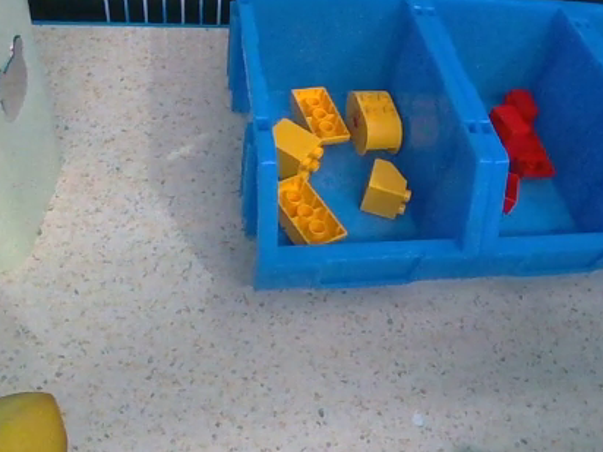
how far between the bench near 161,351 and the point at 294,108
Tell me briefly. About 24.1cm apart.
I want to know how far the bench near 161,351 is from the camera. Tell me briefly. 37.2cm or so.
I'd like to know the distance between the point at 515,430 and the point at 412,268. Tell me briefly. That's roughly 12.7cm.
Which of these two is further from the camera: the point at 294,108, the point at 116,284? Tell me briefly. I think the point at 294,108.
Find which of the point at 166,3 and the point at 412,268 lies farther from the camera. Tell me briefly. the point at 166,3
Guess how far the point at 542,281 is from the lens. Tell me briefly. Looks like 44.9cm.
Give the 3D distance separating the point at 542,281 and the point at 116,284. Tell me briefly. Somewhere around 32.4cm.
